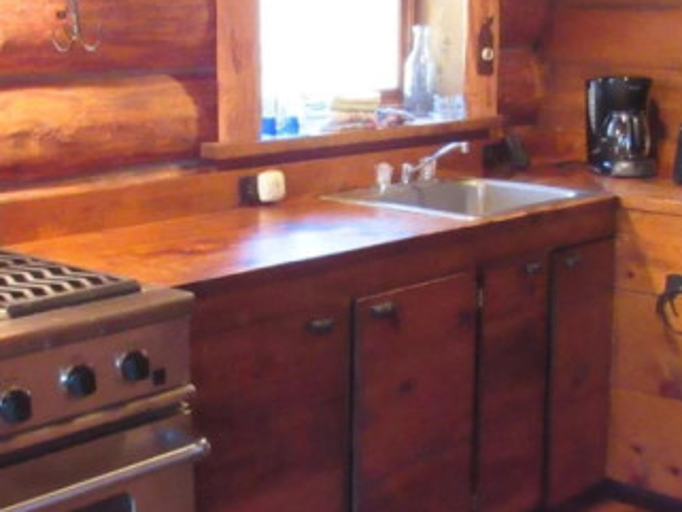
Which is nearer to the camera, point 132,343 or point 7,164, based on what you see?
point 132,343

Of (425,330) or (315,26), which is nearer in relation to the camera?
(425,330)

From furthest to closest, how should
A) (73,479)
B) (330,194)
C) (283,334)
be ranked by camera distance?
1. (330,194)
2. (283,334)
3. (73,479)

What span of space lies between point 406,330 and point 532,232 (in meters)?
0.50

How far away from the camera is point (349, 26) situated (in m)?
3.47

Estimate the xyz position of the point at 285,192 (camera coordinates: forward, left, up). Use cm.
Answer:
(304, 14, 16)

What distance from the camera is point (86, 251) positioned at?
2399 millimetres

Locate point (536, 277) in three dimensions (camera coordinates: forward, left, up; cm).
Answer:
(292, -47, -5)

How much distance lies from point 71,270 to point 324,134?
1.16 m

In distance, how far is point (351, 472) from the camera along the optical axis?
2511 millimetres

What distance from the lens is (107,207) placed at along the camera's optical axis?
2617 millimetres

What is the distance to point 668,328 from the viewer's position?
3.12 metres

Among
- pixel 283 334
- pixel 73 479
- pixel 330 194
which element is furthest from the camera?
pixel 330 194

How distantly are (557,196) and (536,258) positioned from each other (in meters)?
0.30

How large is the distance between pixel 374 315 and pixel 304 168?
0.72m

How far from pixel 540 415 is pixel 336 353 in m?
0.82

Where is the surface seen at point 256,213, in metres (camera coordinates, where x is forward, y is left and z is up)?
(2.85, 0.20, 0.10)

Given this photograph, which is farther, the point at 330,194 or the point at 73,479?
the point at 330,194

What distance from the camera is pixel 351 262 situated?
2428 mm

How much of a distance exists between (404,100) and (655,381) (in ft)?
3.65

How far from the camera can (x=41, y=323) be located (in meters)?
1.82

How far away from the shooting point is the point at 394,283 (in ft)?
8.34

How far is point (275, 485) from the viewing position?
2349 mm
